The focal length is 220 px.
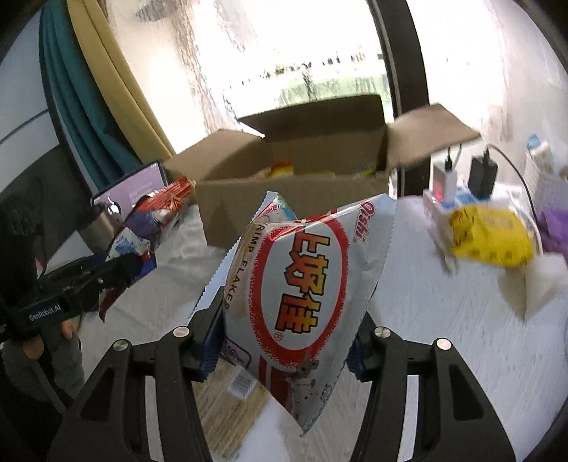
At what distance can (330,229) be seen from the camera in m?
0.079

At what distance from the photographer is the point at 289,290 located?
0.254 feet

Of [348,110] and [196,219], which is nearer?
[348,110]

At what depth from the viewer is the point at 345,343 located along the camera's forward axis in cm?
7.1

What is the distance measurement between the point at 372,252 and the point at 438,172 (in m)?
0.302

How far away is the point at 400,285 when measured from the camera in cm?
23.4

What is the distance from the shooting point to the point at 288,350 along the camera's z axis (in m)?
0.074

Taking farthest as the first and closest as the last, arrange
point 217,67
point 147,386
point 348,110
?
1. point 217,67
2. point 348,110
3. point 147,386

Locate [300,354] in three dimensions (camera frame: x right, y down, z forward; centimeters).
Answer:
(0.7, 4.6, 7.3)

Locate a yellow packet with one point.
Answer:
(490, 235)

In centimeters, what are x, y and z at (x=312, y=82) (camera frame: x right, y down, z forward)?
(25.6, -121.3, 145.7)

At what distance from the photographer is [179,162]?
1.184 feet

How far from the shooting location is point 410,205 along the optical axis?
0.341m

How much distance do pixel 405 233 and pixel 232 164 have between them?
1.058 feet

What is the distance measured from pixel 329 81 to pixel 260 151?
147.4cm

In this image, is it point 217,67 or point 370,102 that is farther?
point 217,67

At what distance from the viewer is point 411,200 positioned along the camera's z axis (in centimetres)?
35.1

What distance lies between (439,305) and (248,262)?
0.763 feet
